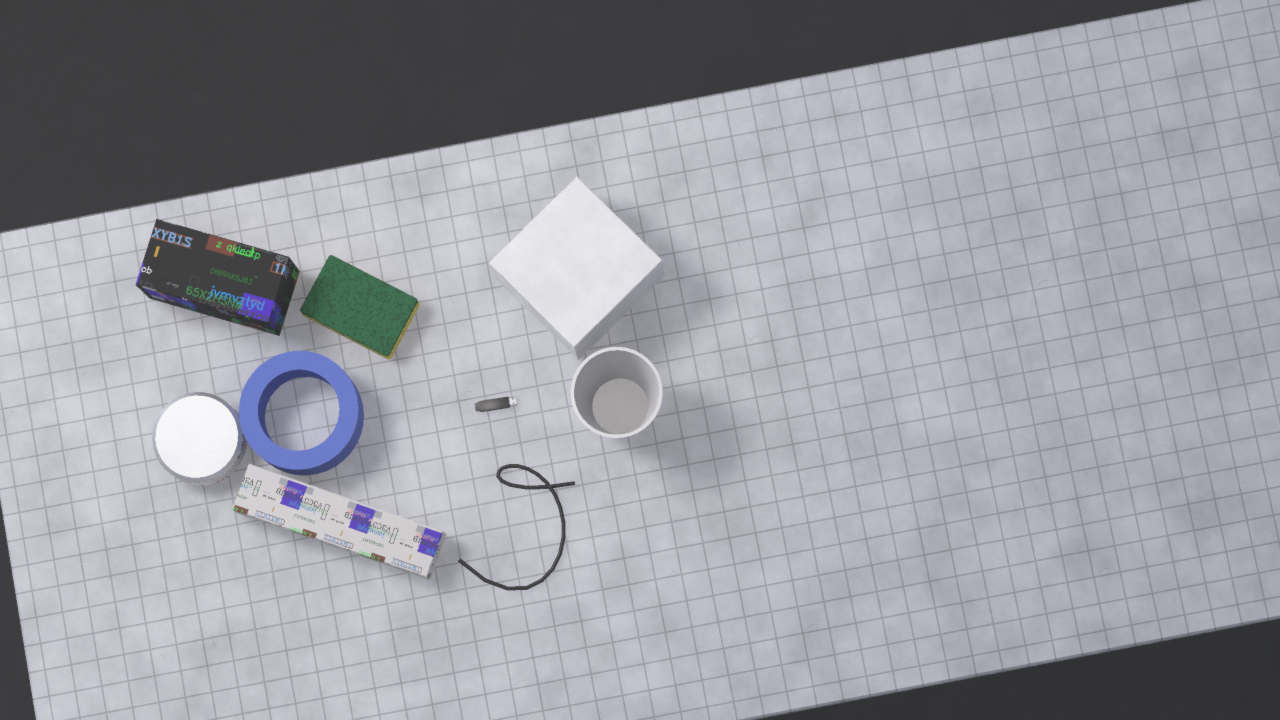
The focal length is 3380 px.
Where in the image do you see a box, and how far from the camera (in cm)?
[217, 277], 312.2 cm

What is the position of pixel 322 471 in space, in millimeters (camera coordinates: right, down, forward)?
(-298, 105, 3165)

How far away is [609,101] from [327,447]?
35.17 inches

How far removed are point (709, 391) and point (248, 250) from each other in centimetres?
45.0

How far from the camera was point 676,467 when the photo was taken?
124.48 inches

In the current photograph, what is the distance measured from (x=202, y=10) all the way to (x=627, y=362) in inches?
40.72

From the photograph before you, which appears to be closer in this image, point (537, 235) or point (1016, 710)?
point (537, 235)

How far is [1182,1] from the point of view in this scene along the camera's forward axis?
389.1 centimetres

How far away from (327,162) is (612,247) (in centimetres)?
86.0

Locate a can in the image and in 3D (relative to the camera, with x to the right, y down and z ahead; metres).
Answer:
[199,438], at (-0.410, 0.073, 3.144)

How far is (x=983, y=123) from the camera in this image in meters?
3.201

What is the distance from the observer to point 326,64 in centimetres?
391.0

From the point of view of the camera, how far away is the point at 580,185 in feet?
10.237

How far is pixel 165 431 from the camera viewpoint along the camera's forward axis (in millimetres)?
3146

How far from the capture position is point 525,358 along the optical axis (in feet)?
10.437

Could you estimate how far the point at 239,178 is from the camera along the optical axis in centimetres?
389.3

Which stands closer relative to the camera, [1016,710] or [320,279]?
[320,279]

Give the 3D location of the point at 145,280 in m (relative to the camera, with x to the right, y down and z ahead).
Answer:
(-0.458, -0.074, 3.123)
